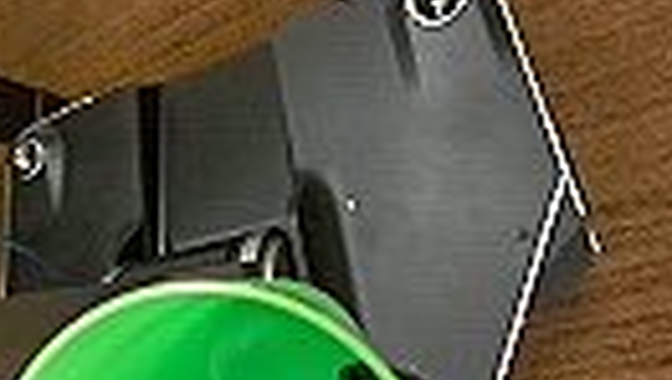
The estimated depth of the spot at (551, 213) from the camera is 38.3 cm.
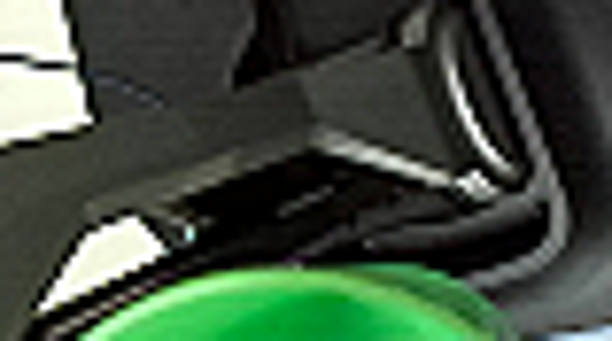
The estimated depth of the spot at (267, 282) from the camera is 14.3 cm.
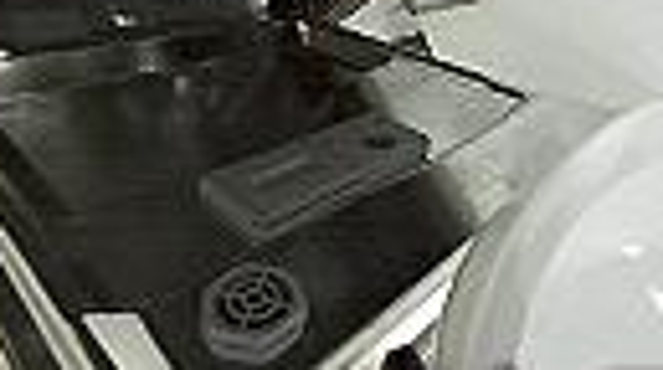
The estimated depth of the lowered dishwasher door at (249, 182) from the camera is 34.0 cm.
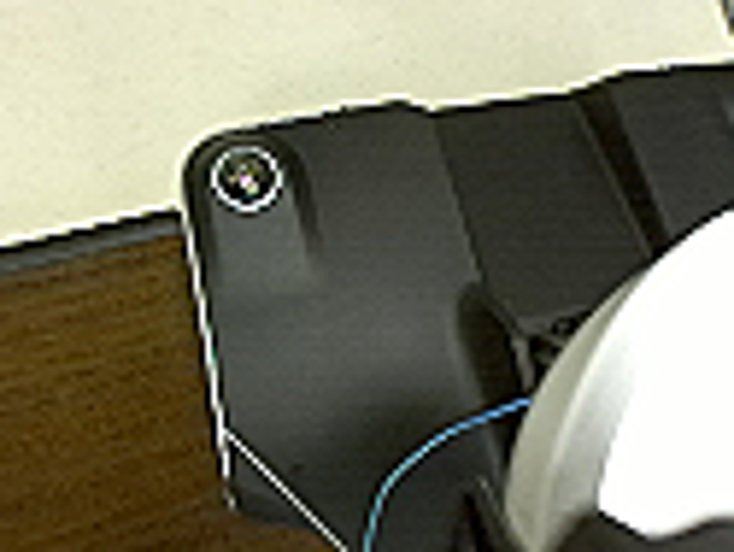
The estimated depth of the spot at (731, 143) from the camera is 51.1 cm.
